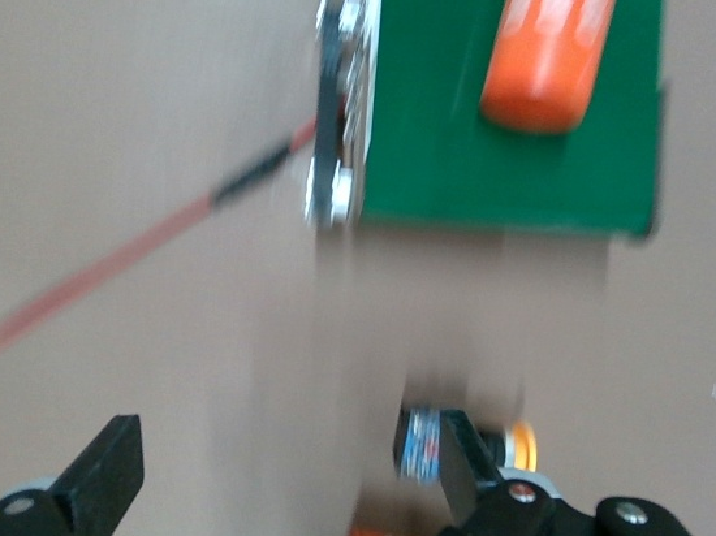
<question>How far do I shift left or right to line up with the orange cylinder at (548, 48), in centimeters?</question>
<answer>11 to the right</answer>
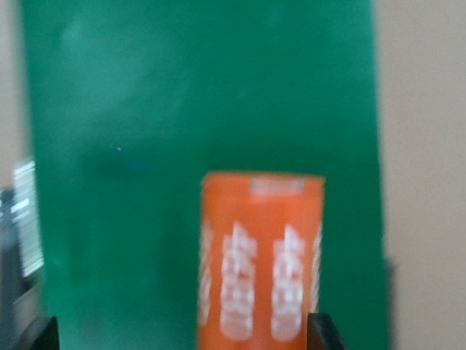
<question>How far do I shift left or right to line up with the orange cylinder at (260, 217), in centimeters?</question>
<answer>3 to the right</answer>
